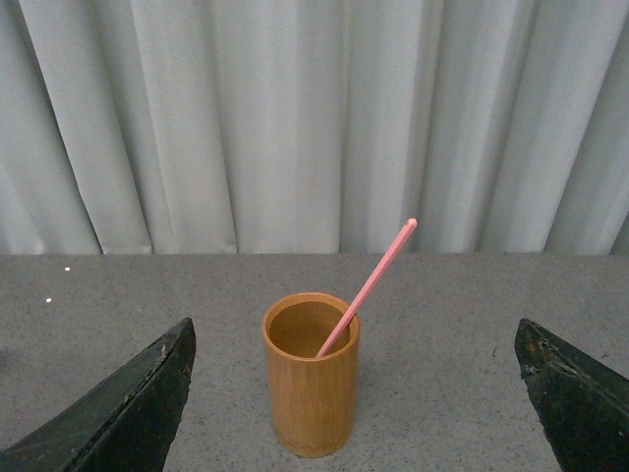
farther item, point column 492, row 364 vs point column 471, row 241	Point column 471, row 241
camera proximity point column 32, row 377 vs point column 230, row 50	Point column 32, row 377
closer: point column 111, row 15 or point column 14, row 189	Point column 111, row 15
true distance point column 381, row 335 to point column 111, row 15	534 millimetres
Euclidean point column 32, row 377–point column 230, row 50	462 millimetres
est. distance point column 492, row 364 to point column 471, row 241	275 millimetres
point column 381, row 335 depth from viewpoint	484 millimetres
